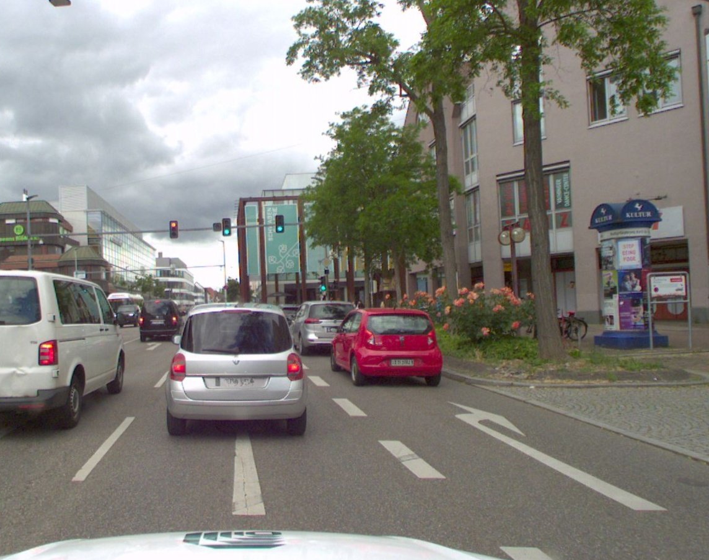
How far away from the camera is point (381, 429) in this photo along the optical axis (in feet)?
24.4

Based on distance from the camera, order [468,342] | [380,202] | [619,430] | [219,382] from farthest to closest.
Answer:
[380,202], [468,342], [619,430], [219,382]

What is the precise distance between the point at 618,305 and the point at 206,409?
15406 millimetres

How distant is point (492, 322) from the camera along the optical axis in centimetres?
1528

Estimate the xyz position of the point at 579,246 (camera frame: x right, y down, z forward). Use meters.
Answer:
(9.29, -1.39, 29.33)

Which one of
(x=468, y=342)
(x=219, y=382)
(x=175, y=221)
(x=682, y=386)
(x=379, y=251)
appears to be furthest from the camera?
(x=175, y=221)

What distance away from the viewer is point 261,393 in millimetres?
6602

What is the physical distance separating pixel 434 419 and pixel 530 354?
754 centimetres

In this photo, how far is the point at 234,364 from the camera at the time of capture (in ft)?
22.1

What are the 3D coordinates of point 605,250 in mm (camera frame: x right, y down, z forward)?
(6864, -782, 19475)

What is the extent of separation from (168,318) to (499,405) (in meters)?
18.4

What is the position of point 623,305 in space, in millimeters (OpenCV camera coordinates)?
(7182, 750, 19002)

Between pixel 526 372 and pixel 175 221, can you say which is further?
pixel 175 221

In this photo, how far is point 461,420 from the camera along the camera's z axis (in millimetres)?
8235

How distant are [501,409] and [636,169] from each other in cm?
2183

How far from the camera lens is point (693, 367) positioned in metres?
14.4

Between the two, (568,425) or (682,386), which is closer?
(568,425)

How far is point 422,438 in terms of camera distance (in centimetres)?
714

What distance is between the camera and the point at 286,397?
6678mm

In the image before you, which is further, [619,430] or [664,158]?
[664,158]

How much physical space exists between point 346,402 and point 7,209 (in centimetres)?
7766

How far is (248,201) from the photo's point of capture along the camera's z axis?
64.2 metres

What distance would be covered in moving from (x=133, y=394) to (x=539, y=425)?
20.4ft
